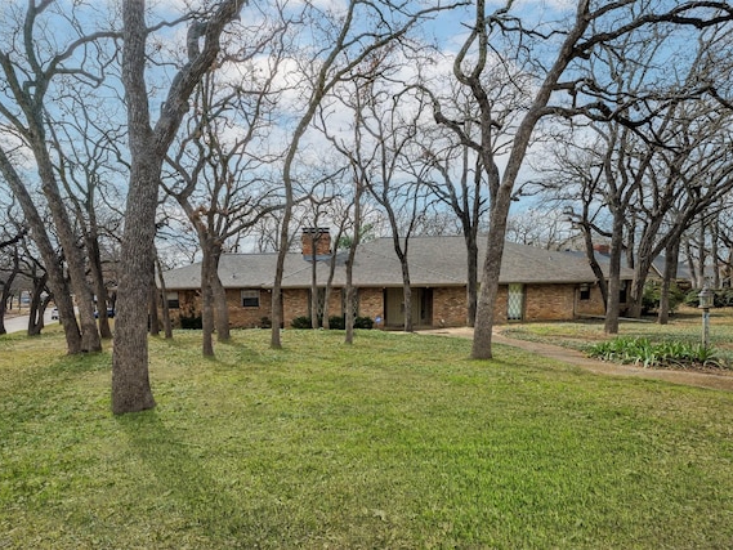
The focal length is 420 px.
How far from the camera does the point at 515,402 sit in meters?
5.79

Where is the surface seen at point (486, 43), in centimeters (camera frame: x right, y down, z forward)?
(260, -503, 918)

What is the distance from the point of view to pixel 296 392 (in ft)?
21.2

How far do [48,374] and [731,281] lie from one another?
45.9 m

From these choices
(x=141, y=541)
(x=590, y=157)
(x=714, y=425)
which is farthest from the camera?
(x=590, y=157)

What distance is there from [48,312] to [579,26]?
202 ft

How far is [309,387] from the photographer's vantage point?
6.77 meters

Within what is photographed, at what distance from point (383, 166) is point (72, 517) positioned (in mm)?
15212

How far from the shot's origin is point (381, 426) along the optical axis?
481 centimetres

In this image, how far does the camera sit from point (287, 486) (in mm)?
3401

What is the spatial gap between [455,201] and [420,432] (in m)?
14.8

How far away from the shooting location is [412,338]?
13921mm

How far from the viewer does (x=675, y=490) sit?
134 inches

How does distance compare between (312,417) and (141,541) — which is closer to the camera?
(141,541)

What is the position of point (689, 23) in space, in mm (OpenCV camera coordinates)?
(5497, -4269, 7210)

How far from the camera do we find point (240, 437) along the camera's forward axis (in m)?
4.51

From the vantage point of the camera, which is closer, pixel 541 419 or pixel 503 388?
pixel 541 419

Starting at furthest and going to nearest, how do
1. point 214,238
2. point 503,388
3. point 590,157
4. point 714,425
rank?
point 590,157 > point 214,238 > point 503,388 > point 714,425

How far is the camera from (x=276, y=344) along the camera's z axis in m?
11.5

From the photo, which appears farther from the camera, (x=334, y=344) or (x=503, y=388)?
(x=334, y=344)

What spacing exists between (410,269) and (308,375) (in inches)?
580

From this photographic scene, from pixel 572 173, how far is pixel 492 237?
11776 millimetres

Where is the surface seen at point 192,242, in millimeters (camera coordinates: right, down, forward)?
(-6869, -1268, 16656)
